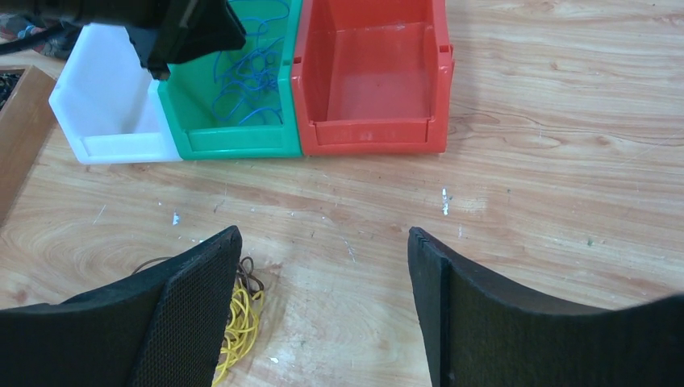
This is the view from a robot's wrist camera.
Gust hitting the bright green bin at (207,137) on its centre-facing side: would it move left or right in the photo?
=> Left
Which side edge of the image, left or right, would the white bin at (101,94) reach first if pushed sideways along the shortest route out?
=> Left
